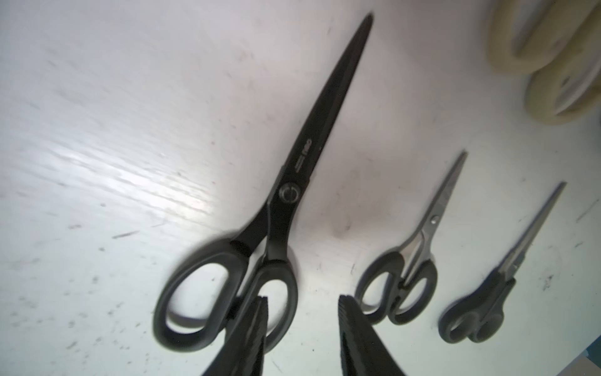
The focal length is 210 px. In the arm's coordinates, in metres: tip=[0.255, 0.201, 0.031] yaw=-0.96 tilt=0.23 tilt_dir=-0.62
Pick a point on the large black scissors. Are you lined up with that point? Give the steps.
Large black scissors: pixel (303, 156)
Spot straight below the gripper: (293, 274)
Error right in the image ≈ 0.005 m
Error up in the image ≈ 0.060 m
Image right, in the arm's axes = (cos(yaw), sin(yaw)) = (cos(-0.96), sin(-0.96)) = (0.574, -0.819)
Image up, in the arm's axes = (-sin(yaw), cos(yaw)) = (0.819, 0.574)
Move = error right × image right + error up × image up = 0.005 × (0.574, -0.819) + 0.060 × (0.819, 0.574) = (0.052, 0.030) m
New position = tip + move = (0.255, 0.201) + (0.052, 0.030) = (0.307, 0.231) m
Distance to move = √(0.052² + 0.030²) = 0.060 m
Lined up (within 0.02 m)? 0.060 ≥ 0.02, so no
